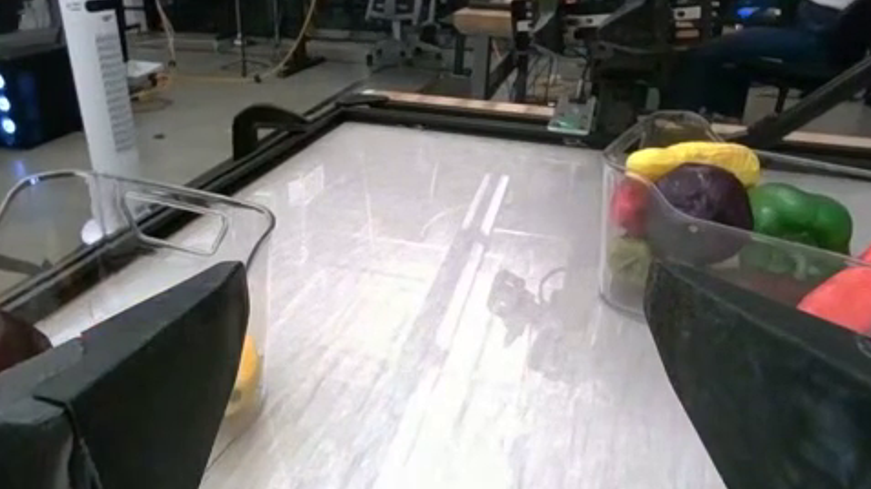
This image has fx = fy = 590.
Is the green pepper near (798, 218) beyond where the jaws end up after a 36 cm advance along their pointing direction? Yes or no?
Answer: no
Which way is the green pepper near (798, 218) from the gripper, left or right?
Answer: right
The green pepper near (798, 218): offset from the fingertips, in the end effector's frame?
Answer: right by 26.1 cm, down by 9.7 cm, forward by 26.7 cm
